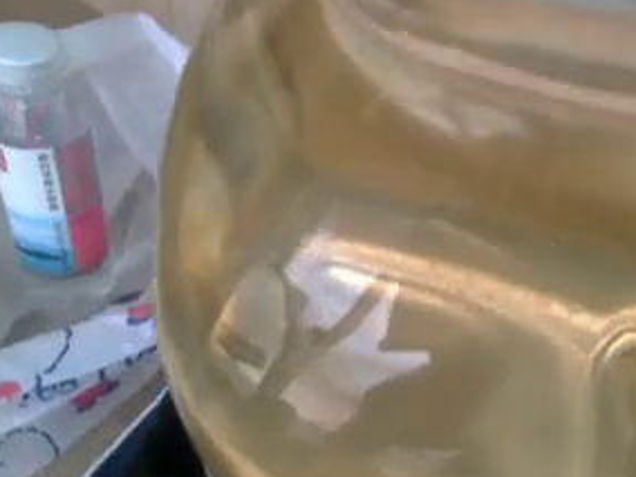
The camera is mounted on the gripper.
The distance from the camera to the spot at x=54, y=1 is 79.9 centimeters.
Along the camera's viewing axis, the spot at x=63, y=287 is 49.3 centimeters out.
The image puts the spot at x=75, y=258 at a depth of 48.4 centimeters.
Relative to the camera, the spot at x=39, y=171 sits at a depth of 43.5 centimeters.
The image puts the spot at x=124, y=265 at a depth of 50.9 centimeters.
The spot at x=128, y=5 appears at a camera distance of 75.0 centimeters.
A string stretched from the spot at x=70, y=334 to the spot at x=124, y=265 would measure 9.7 centimeters.
